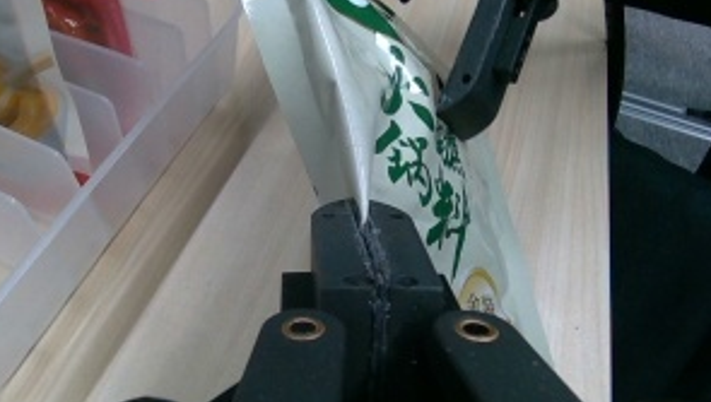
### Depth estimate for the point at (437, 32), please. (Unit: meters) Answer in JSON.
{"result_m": 0.35}

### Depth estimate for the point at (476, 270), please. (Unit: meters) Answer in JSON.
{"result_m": 0.15}

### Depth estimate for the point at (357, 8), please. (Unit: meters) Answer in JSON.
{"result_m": 0.13}

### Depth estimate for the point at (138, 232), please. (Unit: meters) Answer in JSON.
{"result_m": 0.23}

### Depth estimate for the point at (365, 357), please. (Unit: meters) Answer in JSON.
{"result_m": 0.08}

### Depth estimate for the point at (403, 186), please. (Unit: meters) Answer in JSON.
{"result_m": 0.13}

